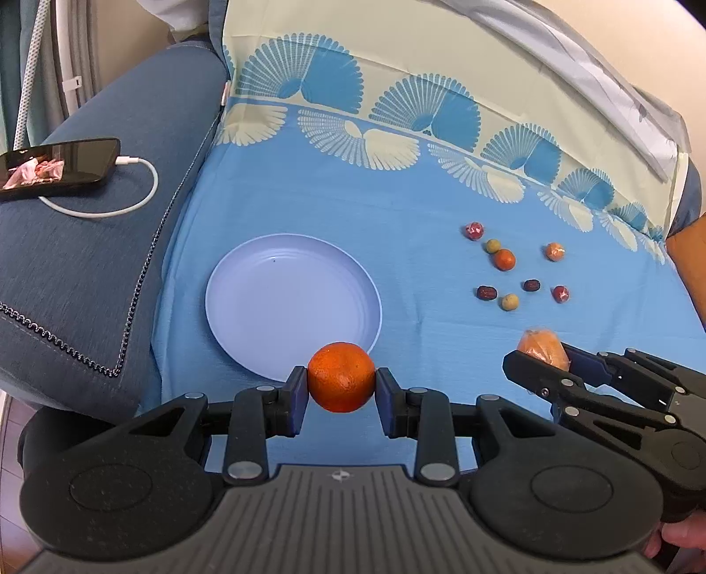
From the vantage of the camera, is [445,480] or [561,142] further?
[561,142]

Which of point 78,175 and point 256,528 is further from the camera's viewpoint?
point 78,175

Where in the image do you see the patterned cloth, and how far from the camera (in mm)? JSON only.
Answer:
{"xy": [397, 199], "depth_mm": 557}

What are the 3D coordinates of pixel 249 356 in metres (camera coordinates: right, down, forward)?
(-0.096, 0.063, 0.324)

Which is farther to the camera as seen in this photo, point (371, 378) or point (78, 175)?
point (78, 175)

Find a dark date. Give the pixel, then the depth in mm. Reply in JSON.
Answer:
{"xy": [486, 292], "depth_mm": 457}

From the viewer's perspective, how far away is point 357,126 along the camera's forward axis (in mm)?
647

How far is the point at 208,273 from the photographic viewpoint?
369mm

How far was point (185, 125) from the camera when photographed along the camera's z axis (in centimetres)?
38.5

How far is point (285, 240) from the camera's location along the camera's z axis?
411 mm

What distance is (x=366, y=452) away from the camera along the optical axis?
0.30 metres

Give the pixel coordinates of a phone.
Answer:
[58, 168]

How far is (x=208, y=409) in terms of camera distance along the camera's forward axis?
0.308 feet

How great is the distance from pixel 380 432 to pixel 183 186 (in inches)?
16.21

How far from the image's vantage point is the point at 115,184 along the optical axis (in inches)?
9.59

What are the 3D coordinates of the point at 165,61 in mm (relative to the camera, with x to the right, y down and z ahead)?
(-314, -413, 405)

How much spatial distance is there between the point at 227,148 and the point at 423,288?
1.380 ft

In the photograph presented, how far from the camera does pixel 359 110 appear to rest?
2.069 ft

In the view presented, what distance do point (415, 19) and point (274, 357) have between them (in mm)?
684

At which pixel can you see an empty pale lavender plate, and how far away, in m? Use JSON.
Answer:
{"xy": [283, 309], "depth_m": 0.372}

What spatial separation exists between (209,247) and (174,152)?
13.8cm
